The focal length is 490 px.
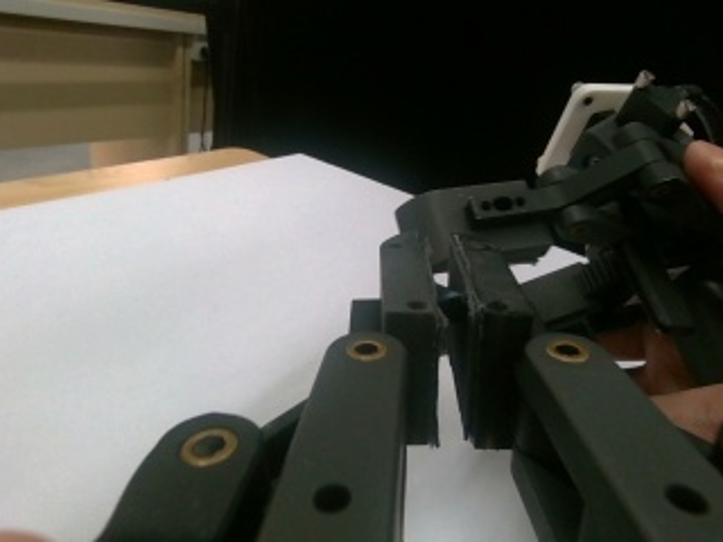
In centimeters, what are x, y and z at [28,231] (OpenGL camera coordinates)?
(-22.7, 2.7, -34.4)

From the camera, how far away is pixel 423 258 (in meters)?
0.103

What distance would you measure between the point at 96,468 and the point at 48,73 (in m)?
1.650

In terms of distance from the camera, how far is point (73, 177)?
1.607 ft

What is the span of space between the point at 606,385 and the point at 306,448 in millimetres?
41

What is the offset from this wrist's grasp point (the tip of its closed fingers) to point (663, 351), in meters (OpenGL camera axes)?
(0.107, -0.031, -0.081)

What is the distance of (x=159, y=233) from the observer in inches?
14.67

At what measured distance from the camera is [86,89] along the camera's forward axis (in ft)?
5.171

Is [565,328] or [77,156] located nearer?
[565,328]

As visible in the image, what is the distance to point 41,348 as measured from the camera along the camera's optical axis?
247 millimetres

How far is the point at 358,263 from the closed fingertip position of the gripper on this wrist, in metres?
0.276

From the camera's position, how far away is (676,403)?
15.2cm

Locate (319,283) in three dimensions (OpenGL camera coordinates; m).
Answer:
(-0.029, -0.009, -0.349)

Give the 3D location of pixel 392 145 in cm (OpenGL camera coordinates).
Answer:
(6.7, 27.2, -106.2)

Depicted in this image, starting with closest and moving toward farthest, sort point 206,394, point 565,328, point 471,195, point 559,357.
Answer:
point 559,357, point 471,195, point 565,328, point 206,394

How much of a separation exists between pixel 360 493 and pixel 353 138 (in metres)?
1.146

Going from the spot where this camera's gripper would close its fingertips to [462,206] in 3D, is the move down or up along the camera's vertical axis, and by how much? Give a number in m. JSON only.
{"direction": "up", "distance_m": 0.020}

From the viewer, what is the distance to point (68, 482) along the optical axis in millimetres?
188

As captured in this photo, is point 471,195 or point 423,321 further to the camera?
point 471,195

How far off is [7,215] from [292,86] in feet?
3.324

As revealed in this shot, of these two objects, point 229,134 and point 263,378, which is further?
point 229,134

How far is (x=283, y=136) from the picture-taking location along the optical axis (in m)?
1.345

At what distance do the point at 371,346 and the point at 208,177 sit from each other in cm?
45.6

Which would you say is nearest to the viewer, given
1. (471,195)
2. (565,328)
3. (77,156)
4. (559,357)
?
(559,357)

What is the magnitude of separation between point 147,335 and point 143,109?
1.720m

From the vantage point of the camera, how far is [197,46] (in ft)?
5.778

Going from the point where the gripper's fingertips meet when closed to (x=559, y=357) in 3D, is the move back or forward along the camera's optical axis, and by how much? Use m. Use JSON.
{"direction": "back", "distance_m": 0.039}
